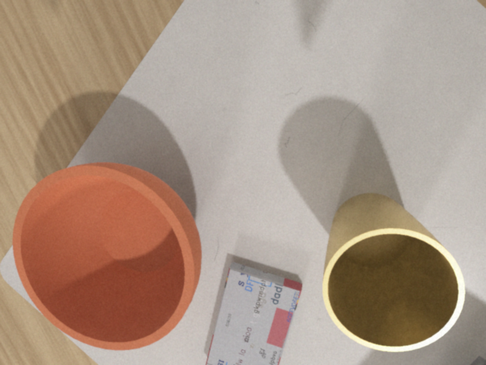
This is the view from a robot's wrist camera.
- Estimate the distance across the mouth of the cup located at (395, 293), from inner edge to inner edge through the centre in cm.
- Roughly 4.3 centimetres.
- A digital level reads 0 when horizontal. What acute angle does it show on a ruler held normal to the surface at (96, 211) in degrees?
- Roughly 46 degrees.
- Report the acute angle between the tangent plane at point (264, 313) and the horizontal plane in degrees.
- Roughly 0 degrees.
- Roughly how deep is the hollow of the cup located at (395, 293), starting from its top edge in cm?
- Roughly 5.7 centimetres.
